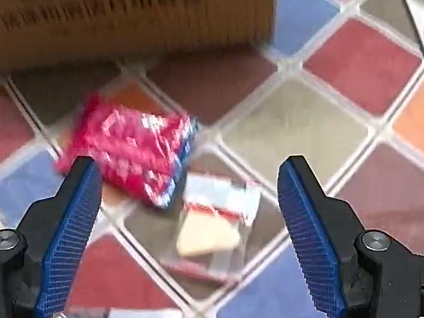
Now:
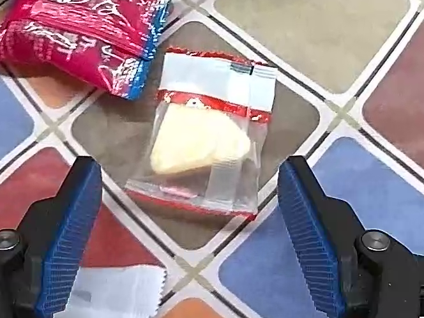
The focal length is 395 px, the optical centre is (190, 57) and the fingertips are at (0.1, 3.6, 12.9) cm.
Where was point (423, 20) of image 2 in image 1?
[376, 145]
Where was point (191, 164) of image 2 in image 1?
[202, 250]
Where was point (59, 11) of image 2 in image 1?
[113, 143]
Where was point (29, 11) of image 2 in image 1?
[92, 142]
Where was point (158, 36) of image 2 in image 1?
[183, 162]
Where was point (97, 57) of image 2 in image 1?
[141, 176]
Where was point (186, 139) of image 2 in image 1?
[199, 233]
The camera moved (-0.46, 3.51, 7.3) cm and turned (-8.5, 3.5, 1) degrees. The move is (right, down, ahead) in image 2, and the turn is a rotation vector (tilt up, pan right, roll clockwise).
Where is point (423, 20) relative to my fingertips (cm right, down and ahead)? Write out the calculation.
Same point in image 1: (376, 145)
Lens distortion: too large to triangulate
Estimated depth ≈ 15.2 cm
Right of the camera ≈ 10.3 cm
Down from the camera ≈ -1.7 cm
Offset = (right, down, depth) - fingertips = (10.3, -1.7, 15.2) - (0.1, 3.6, 12.9) = (10.2, -5.3, 2.3) cm
Between the fingers? no
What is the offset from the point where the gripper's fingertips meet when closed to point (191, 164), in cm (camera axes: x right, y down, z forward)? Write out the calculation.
Same point in image 1: (202, 250)
Lens distortion: too large to triangulate
Estimated depth ≈ 12.2 cm
Right of the camera = (x - centre x) · depth / focal length = (191 - 190) · 12.2 / 395 = 0.0 cm
Down from the camera = (y - centre y) · depth / focal length = (164 - 57) · 12.2 / 395 = 3.3 cm
Offset = (right, down, depth) - fingertips = (0.0, 3.3, 12.2) - (0.1, 3.6, 12.9) = (-0.1, -0.3, -0.7) cm
Between the fingers? yes
